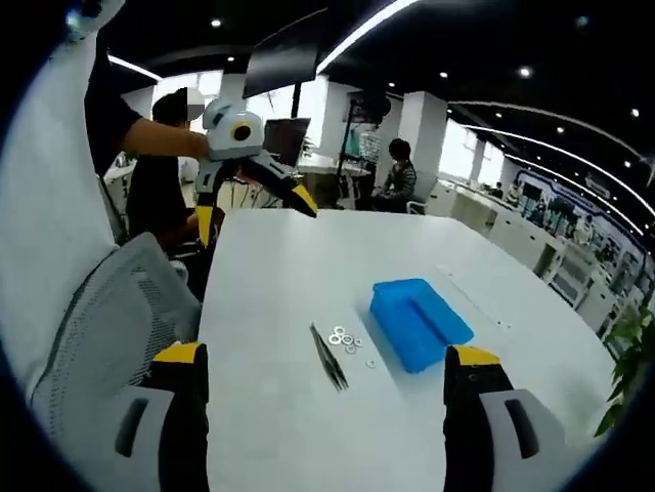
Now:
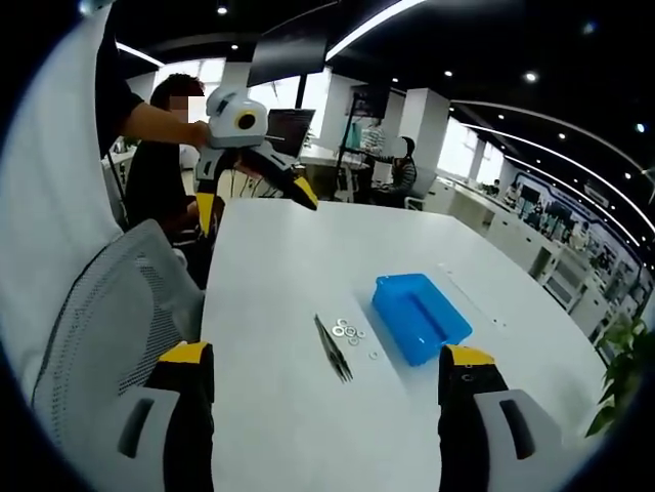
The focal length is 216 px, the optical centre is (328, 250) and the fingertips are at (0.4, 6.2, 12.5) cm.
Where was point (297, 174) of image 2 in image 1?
[295, 182]
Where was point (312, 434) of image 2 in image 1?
[306, 444]
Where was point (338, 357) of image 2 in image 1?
[334, 366]
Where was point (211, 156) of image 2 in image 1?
[210, 168]
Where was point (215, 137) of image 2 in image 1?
[212, 150]
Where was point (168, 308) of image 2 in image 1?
[168, 320]
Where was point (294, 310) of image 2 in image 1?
[290, 320]
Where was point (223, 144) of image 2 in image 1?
[221, 156]
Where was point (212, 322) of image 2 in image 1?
[209, 333]
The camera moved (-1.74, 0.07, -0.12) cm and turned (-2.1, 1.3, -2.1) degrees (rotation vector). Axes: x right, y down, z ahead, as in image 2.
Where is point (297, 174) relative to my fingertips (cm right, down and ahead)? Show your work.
Match in image 1: (295, 182)
Lens distortion: small
Corrected for the turn = (295, 182) rotated by (2.1, -1.3, 2.1) degrees = (292, 172)
Shift in x = 292 − 297 = -5 px, too small to triangulate
Estimated depth ≈ 27.9 cm
Right of the camera ≈ -4.3 cm
Down from the camera ≈ -10.3 cm
Offset = (right, down, depth) − fingertips = (-4.3, -10.3, 27.9) − (0.4, 6.2, 12.5) = (-4.7, -16.5, 15.4) cm
Between the fingers? no
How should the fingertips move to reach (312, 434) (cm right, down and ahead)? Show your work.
Match in image 1: (306, 444)
Lens distortion: too large to triangulate
Estimated depth ≈ 17.5 cm
Right of the camera ≈ -1.8 cm
Down from the camera ≈ 20.3 cm
Offset = (right, down, depth) − fingertips = (-1.8, 20.3, 17.5) − (0.4, 6.2, 12.5) = (-2.2, 14.1, 5.0) cm
Between the fingers? no
